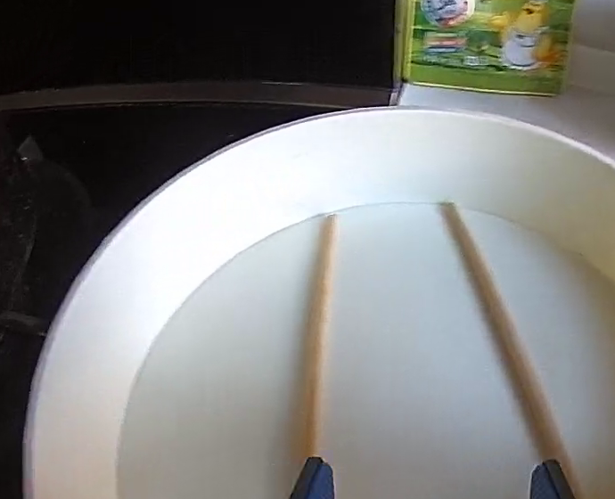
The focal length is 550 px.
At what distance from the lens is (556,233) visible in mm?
262

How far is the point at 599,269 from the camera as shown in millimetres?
251

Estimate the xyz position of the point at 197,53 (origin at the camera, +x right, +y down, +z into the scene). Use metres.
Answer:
(-0.093, -0.157, 0.413)

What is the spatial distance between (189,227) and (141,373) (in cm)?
7.1

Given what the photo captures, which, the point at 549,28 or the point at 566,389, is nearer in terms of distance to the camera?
the point at 566,389

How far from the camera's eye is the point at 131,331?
242 mm

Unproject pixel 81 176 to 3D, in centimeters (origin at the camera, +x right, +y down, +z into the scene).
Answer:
(-17.8, -6.0, 40.0)

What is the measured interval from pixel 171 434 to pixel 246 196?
0.117m

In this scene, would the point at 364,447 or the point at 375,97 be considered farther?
the point at 375,97

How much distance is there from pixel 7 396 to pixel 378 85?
31.9cm

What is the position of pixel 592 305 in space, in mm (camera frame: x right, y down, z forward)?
(138, 25, 239)

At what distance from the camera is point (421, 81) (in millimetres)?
415

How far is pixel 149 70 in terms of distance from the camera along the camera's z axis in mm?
438

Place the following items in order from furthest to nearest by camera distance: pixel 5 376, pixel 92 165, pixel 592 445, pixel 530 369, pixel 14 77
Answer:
pixel 14 77 → pixel 92 165 → pixel 5 376 → pixel 530 369 → pixel 592 445

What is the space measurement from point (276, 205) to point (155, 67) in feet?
0.763

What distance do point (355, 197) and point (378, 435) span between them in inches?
5.07

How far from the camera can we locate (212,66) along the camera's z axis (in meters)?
0.421

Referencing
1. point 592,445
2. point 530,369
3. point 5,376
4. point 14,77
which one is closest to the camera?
point 592,445

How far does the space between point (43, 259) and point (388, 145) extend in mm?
188

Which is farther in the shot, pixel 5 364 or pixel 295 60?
pixel 295 60

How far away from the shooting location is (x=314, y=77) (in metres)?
0.406

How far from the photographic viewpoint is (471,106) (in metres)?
0.394

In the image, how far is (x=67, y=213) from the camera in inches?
11.72
